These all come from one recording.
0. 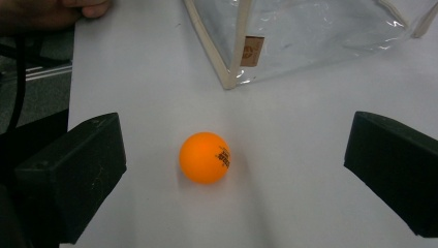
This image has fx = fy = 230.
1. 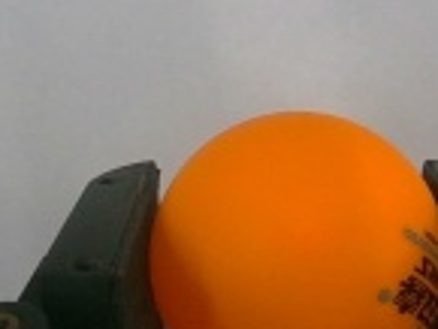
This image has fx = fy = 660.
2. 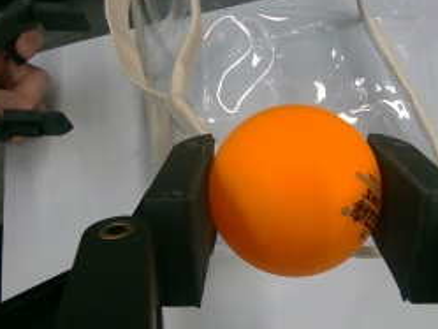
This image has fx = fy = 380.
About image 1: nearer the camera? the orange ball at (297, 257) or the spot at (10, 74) The orange ball at (297, 257).
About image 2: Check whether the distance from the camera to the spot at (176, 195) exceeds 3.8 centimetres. Yes.
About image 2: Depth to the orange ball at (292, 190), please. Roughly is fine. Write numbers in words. Eight centimetres.
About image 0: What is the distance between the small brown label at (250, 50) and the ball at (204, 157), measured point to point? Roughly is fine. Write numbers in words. Eleven centimetres.
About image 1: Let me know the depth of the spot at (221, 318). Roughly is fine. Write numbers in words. Nine centimetres.
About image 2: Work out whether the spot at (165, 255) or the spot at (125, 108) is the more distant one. The spot at (125, 108).
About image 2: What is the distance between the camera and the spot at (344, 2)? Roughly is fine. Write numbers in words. Forty centimetres.
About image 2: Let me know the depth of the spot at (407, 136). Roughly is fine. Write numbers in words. Thirty-three centimetres.
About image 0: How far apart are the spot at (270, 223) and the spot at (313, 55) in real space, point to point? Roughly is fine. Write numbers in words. Nineteen centimetres.
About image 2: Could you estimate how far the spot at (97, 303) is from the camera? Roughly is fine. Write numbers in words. Six centimetres.
